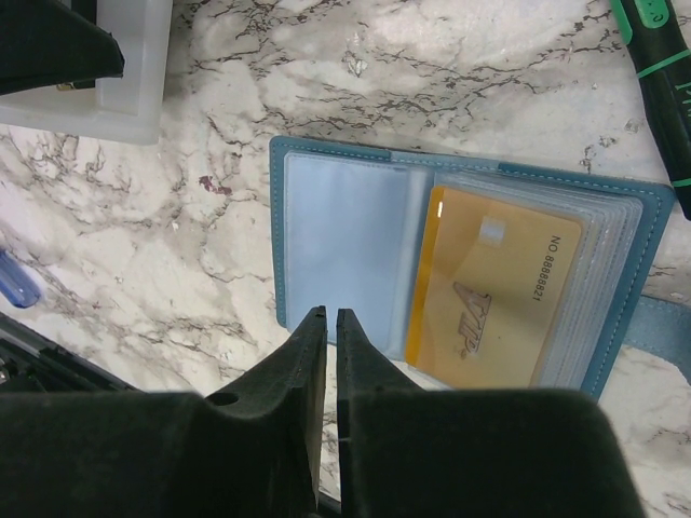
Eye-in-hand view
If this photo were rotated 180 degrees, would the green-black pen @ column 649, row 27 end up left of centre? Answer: yes
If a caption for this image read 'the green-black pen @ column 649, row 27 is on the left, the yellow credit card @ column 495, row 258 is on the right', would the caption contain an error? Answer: yes
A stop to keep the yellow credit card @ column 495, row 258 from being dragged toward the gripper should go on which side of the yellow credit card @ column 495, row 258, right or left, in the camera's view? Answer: left
